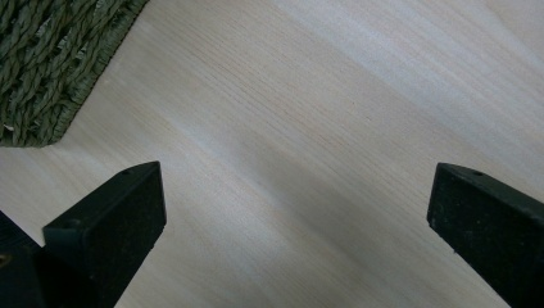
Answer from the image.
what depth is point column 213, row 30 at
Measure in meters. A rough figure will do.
0.12
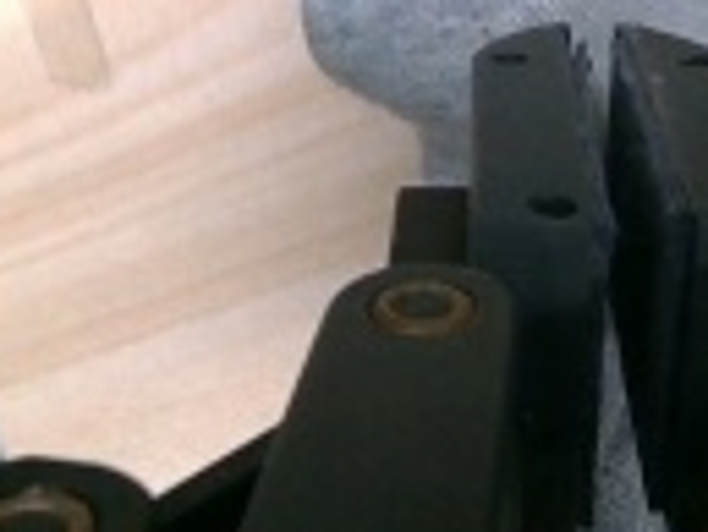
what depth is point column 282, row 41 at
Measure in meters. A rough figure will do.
0.19
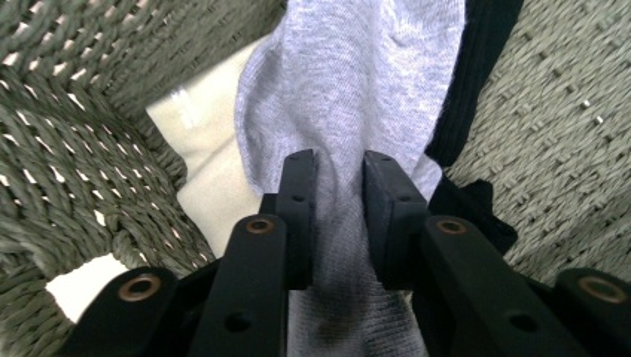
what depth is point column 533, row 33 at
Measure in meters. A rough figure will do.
0.15
